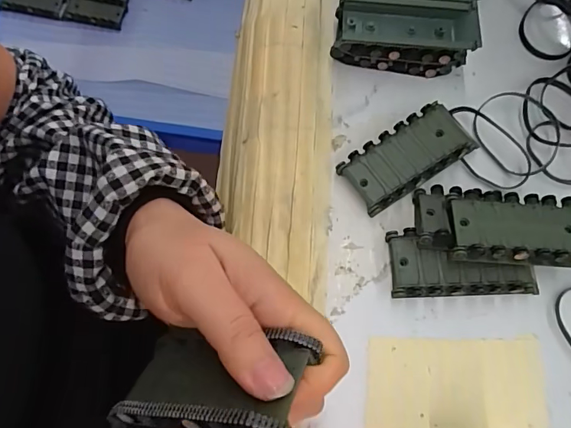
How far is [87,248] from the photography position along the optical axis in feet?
0.707

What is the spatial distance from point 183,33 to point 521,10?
502mm

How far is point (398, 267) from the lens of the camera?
275 mm

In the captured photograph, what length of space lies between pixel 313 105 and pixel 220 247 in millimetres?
171

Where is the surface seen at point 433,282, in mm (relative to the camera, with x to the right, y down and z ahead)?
(93, 43, 272)

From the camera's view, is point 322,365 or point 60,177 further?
point 60,177

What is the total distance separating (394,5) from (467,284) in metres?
0.210

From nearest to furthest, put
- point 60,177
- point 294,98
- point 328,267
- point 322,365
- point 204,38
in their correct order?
point 322,365 → point 60,177 → point 328,267 → point 294,98 → point 204,38

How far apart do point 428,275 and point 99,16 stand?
674 millimetres

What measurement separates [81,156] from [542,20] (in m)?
0.380

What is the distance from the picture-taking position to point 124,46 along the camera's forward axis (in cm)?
70.0

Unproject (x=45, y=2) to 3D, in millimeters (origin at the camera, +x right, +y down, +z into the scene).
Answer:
(-378, -334, 718)

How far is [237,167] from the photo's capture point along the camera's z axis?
30.5cm

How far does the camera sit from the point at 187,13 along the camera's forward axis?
73.0cm

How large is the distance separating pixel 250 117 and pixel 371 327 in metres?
0.168

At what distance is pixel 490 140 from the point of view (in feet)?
1.039

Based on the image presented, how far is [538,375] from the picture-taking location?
0.263 m

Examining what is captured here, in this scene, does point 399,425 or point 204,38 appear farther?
point 204,38

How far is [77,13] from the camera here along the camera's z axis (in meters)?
0.710

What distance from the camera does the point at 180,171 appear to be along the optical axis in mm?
228

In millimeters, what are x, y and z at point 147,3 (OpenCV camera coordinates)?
(-222, -340, 729)

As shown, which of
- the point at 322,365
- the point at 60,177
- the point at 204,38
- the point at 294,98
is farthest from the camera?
the point at 204,38

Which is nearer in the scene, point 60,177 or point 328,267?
point 60,177
